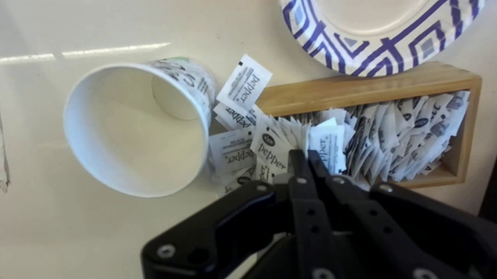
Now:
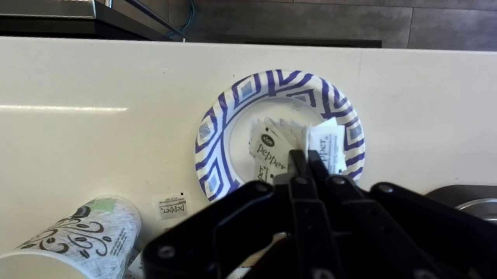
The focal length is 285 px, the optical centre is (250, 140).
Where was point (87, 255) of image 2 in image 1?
[176, 78]
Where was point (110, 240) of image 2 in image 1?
[194, 79]
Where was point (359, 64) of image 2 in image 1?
out of view
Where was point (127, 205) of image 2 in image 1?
[201, 64]
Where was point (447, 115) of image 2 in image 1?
out of view
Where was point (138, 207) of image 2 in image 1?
[211, 69]
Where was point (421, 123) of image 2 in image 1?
out of view
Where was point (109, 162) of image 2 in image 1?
[175, 16]
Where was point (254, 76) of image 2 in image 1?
out of view
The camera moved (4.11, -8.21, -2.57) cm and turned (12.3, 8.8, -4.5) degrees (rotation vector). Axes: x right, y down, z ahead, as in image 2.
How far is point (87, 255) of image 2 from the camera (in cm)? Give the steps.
In image 1: (176, 78)
Lens distortion: small
With the camera's turn undone = (176, 78) rotated by (-12.3, -8.8, 4.5) degrees = (132, 131)
Disparity in y = 131 - 255 = -124 px
Pixels from centre = 131 - 140 = -9 px
Depth = (focal length × move down - pixels from centre × move ahead) / disparity = (285 × (-8.21) - (-9) × (-2.57)) / (-124) = (-2339.85 - 23.13) / (-124) = -2362.98 / (-124) = 19.1 cm
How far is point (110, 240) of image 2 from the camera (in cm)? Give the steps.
In image 1: (194, 79)
Lens distortion: small
With the camera's turn undone = (194, 79) rotated by (-12.3, -8.8, 4.5) degrees = (151, 134)
Disparity in y = 134 - 240 = -106 px
Pixels from centre = 134 - 140 = -6 px
Depth = (focal length × move down - pixels from centre × move ahead) / disparity = (285 × (-8.21) - (-6) × (-2.57)) / (-106) = (-2339.85 - 15.42) / (-106) = -2355.27 / (-106) = 22.2 cm
